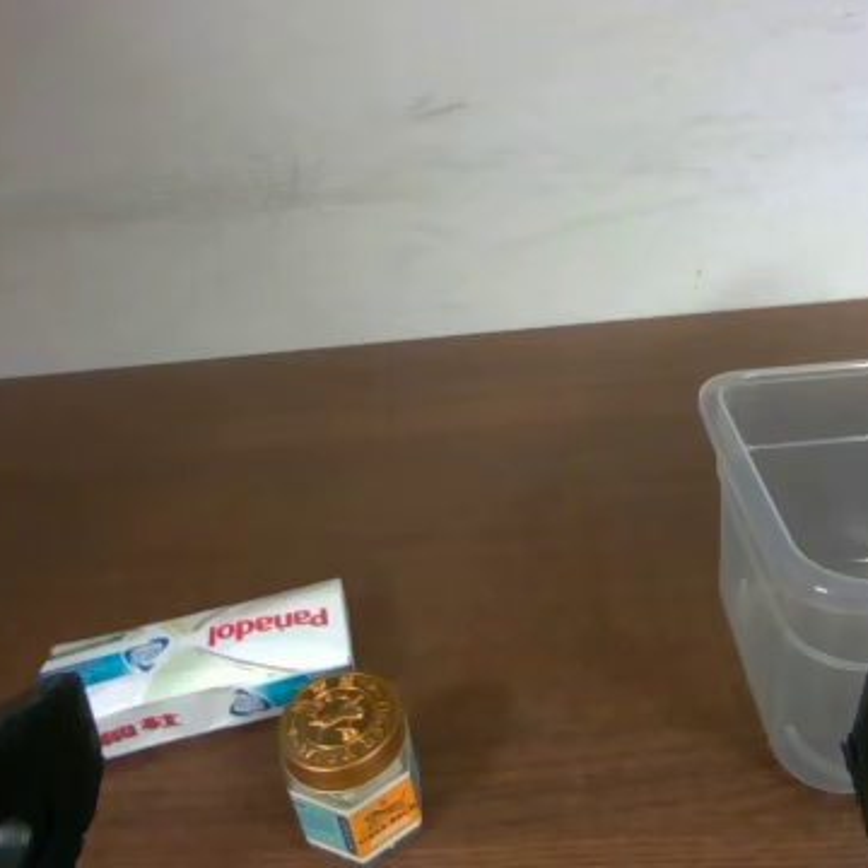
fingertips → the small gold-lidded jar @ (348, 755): 15.7 cm
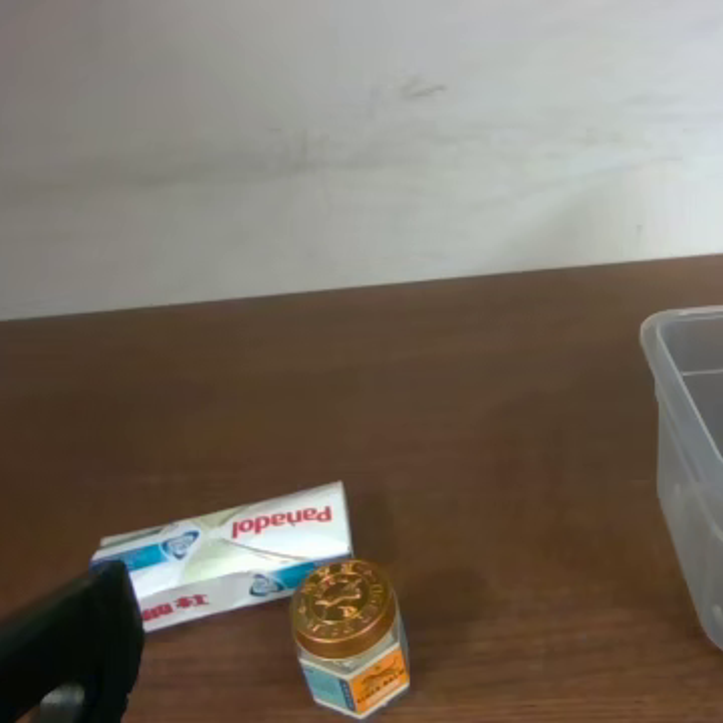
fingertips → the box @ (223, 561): 23.5 cm
